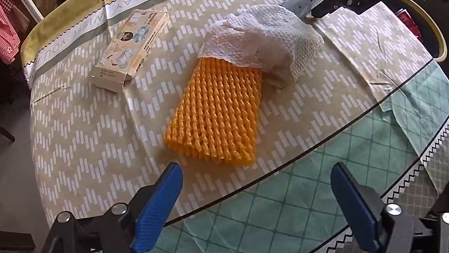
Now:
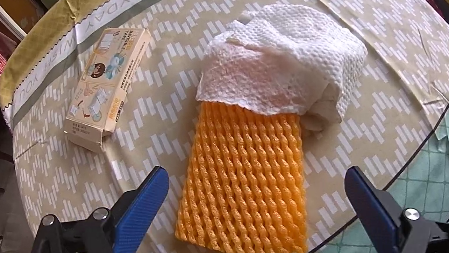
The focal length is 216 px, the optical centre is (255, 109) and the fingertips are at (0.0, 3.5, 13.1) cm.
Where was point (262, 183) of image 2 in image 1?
[230, 105]
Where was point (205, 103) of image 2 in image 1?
[203, 58]
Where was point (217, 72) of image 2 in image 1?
[214, 41]
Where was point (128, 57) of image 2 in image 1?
[151, 29]
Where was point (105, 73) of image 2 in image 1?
[133, 38]
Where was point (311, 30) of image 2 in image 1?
[280, 21]
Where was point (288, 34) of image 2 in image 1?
[264, 23]
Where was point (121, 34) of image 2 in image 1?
[147, 14]
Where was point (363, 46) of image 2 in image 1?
[320, 37]
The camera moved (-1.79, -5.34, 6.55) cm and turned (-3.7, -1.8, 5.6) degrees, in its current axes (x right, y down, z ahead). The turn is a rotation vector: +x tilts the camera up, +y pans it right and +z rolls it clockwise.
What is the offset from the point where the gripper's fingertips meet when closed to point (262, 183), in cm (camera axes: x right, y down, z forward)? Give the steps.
In image 1: (230, 105)
Lens distortion: small
Without the rotation = (230, 105) rotated by (3.7, 1.8, -5.6) degrees = (236, 93)
Parallax in y = 93 - 183 = -90 px
Pixels from centre = 93 - 109 = -16 px
Depth = (focal length * move down - pixels from centre * move ahead) / parallax = (216 * (-5.34) - (-16) * 6.55) / (-90) = (-1153.44 - (-104.8)) / (-90) = -1048.64 / (-90) = 11.7 cm
Right of the camera = (x - centre x) * depth / focal length = (262 - 255) * 11.7 / 216 = 0.4 cm
Down from the camera = (y - centre y) * depth / focal length = (183 - 109) * 11.7 / 216 = 4.0 cm
From the fingertips = (right, down, depth) - fingertips = (0.4, 4.0, 11.7) - (0.0, 3.5, 13.1) = (0.4, 0.5, -1.4) cm
Would the fingertips close on that exact spot? yes
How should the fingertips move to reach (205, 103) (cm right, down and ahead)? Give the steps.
In image 1: (203, 58)
Lens distortion: small
Without the rotation = (203, 58) rotated by (3.7, 1.8, -5.6) degrees = (204, 49)
Parallax in y = 49 - 103 = -54 px
Pixels from centre = 49 - 109 = -60 px
Depth = (focal length * move down - pixels from centre * move ahead) / parallax = (216 * (-5.34) - (-60) * 6.55) / (-54) = (-1153.44 - (-393)) / (-54) = -760.44 / (-54) = 14.1 cm
Right of the camera = (x - centre x) * depth / focal length = (205 - 255) * 14.1 / 216 = -3.3 cm
Down from the camera = (y - centre y) * depth / focal length = (103 - 109) * 14.1 / 216 = -0.4 cm
From the fingertips = (right, down, depth) - fingertips = (-3.3, -0.4, 14.1) - (0.0, 3.5, 13.1) = (-3.3, -3.9, 1.0) cm
Would the fingertips close on that exact spot? no
